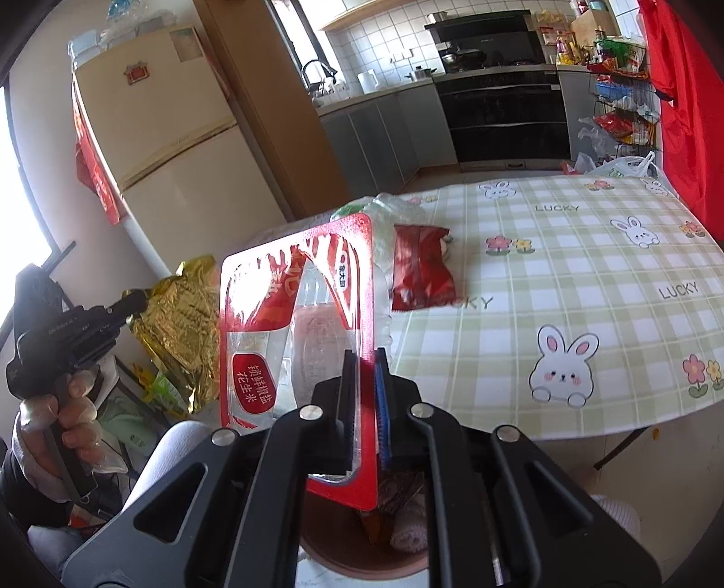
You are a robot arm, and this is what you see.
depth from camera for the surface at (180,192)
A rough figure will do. 677 mm.
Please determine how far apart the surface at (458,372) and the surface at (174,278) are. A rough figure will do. 306 mm.
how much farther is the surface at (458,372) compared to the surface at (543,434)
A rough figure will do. 88 mm.
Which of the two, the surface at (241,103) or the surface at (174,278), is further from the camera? The surface at (241,103).
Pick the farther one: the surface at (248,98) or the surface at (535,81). The surface at (535,81).
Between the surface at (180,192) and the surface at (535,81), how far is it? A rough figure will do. 2110 mm.
